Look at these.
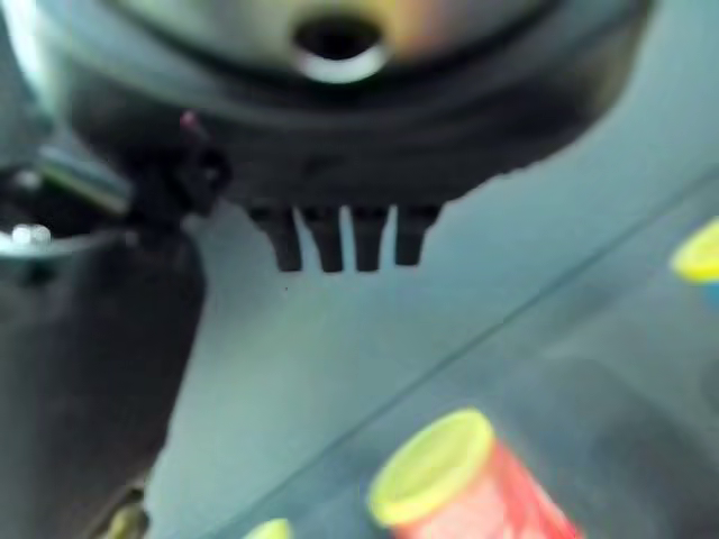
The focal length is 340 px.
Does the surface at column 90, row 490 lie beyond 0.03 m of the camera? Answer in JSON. {"answer": true}
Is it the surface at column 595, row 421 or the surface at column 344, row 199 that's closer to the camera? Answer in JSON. {"answer": "surface at column 344, row 199"}
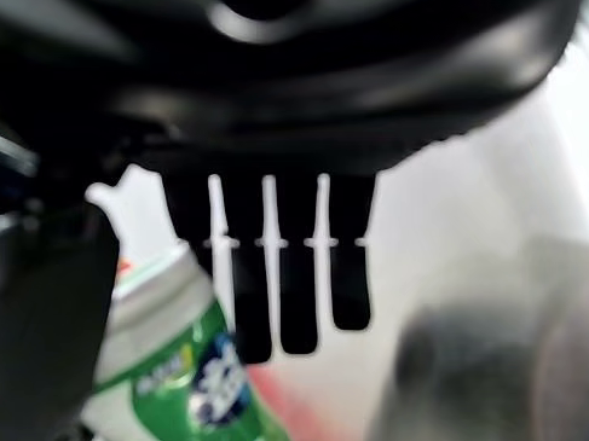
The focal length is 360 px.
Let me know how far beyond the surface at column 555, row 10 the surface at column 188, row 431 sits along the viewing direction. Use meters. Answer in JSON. {"answer_m": 0.030}
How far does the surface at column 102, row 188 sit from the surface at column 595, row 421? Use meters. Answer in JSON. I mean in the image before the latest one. {"answer_m": 0.278}
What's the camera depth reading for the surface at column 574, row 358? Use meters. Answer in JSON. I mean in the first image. {"answer_m": 0.231}
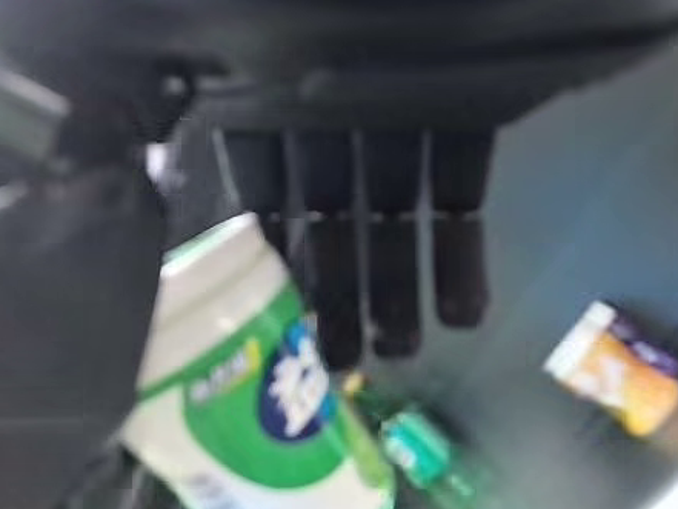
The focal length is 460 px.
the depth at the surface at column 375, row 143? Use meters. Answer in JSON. {"answer_m": 0.099}
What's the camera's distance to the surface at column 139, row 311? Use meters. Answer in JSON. {"answer_m": 0.063}
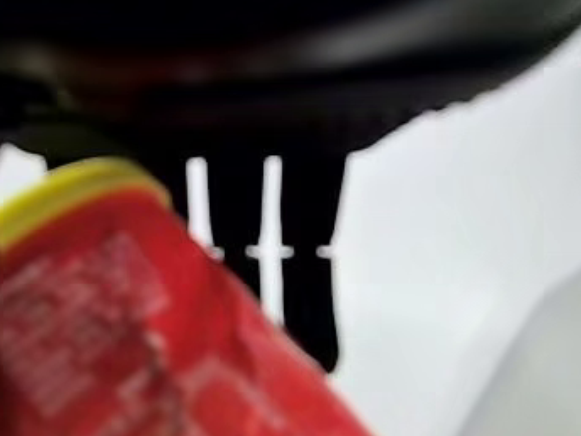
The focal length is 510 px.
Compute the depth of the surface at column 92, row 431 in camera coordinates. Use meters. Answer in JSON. {"answer_m": 0.070}
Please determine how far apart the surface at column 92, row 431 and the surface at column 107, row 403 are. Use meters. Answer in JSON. {"answer_m": 0.005}
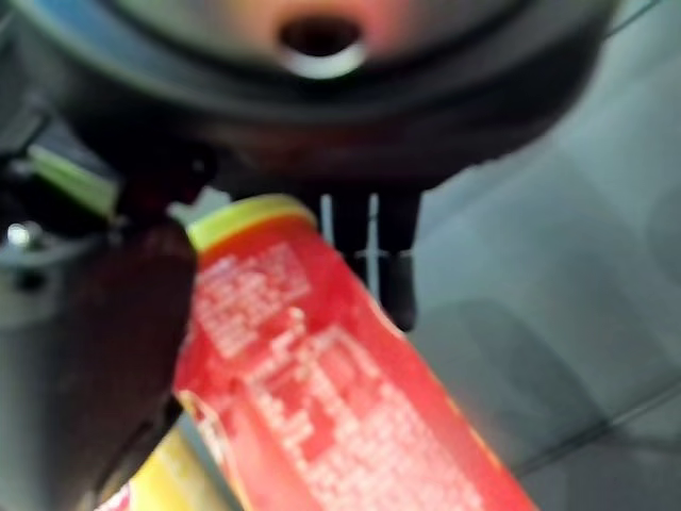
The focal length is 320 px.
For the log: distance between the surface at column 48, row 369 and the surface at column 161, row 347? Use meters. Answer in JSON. {"answer_m": 0.020}
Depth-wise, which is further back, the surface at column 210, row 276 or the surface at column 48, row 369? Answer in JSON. {"answer": "surface at column 210, row 276"}
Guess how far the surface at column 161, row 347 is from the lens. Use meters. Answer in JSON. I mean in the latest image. {"answer_m": 0.070}
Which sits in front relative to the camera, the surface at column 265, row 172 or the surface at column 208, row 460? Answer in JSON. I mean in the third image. {"answer": "surface at column 208, row 460"}
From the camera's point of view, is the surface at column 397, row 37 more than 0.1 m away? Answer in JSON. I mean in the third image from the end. {"answer": false}
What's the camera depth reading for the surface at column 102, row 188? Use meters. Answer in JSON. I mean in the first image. {"answer_m": 0.055}
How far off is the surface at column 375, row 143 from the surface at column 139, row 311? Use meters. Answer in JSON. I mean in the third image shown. {"answer_m": 0.059}
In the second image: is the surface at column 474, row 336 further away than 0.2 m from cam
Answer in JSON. {"answer": false}
